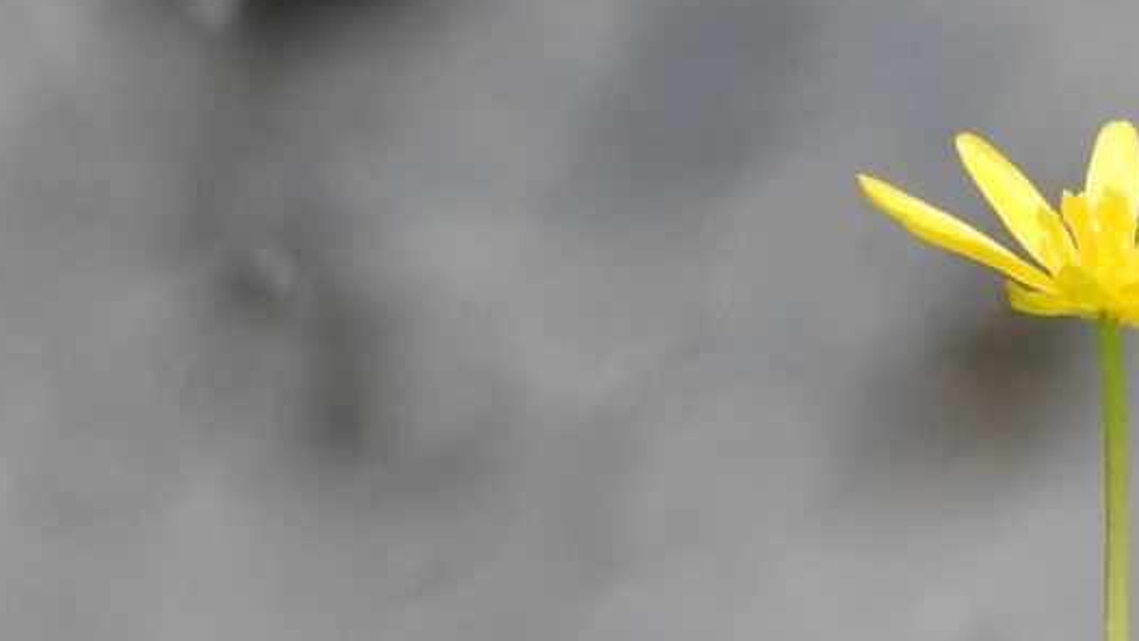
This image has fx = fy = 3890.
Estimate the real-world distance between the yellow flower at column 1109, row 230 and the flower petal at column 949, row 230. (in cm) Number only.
1.8

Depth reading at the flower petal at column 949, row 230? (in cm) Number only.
29.5

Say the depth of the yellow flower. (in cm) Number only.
30.7

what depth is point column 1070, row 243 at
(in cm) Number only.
31.2

